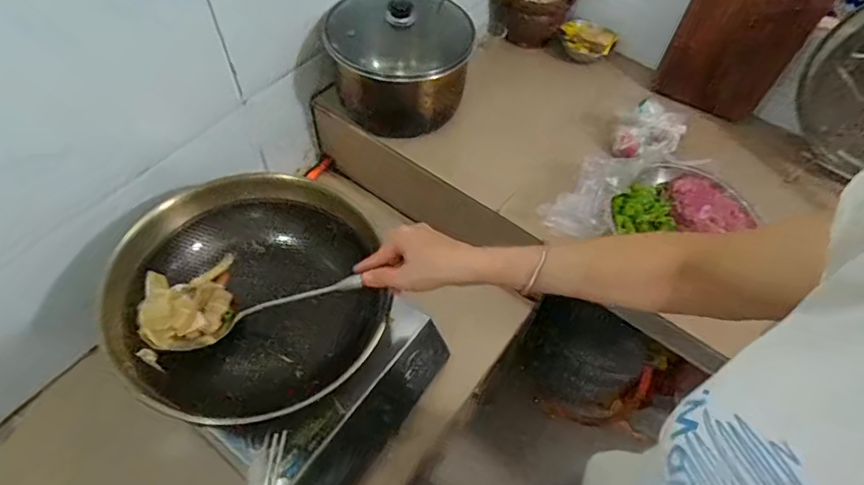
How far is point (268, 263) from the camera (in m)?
0.56
